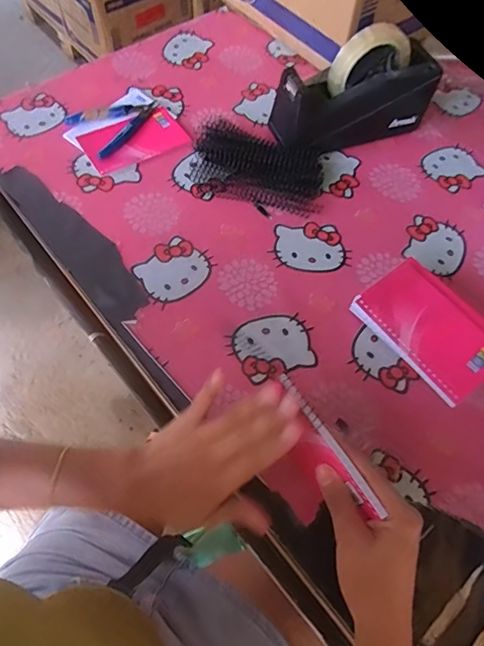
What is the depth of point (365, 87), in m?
0.528
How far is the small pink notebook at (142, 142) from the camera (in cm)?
58.7
